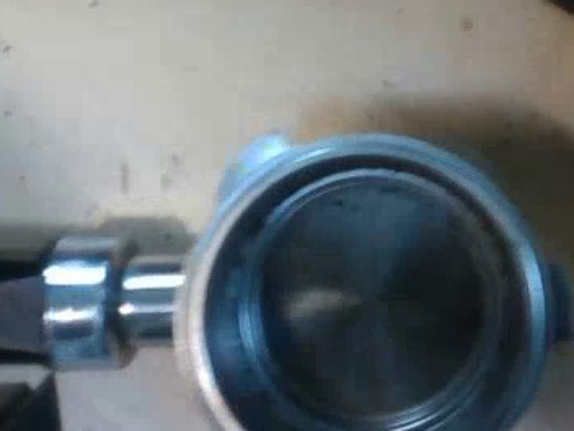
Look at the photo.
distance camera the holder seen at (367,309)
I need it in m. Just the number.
0.179

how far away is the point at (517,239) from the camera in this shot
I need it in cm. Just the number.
15.6

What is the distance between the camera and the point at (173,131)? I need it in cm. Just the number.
20.1

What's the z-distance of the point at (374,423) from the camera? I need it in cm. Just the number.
17.5

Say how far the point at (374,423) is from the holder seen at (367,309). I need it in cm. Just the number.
2.0

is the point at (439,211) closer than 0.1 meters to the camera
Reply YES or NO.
NO

